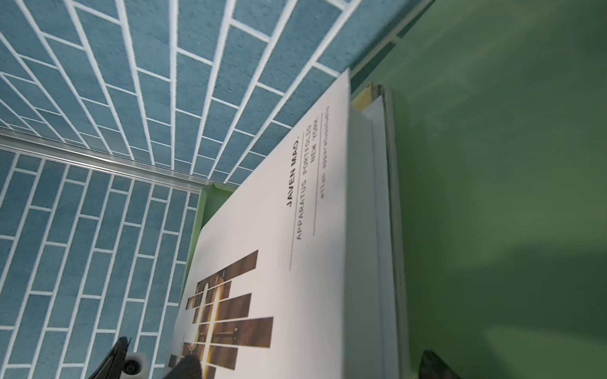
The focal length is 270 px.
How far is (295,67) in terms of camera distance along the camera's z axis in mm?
283

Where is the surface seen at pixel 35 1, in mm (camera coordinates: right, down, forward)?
(-235, -153, 251)

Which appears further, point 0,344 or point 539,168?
point 0,344

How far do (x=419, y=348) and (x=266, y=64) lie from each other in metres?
0.269

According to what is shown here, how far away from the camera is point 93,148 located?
584 millimetres

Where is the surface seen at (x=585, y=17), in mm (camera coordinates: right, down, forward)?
(90, -51, 90)

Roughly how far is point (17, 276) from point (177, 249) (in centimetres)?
28.7

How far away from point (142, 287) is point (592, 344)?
713mm

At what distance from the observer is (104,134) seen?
0.505 meters

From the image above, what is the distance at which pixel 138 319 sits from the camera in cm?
57.9

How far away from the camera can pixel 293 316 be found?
109mm

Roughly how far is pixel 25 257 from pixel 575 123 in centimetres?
79.0

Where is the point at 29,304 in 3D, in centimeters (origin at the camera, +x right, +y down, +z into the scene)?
(-54.0, 21.3, 51.1)

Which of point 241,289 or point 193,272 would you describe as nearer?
point 241,289

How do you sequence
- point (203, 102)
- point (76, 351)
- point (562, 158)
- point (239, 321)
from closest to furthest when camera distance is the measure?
point (562, 158) < point (239, 321) < point (203, 102) < point (76, 351)

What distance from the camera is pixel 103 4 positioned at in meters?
0.244

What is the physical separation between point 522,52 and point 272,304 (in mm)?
143

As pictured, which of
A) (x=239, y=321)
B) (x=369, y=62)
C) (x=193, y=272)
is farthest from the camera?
(x=193, y=272)

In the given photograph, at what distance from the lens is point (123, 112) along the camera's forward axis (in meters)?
0.418

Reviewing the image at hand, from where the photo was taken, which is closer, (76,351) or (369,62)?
(369,62)

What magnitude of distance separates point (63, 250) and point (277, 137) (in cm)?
51.7

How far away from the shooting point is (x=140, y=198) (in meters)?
0.636

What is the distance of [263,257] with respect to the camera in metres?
0.158
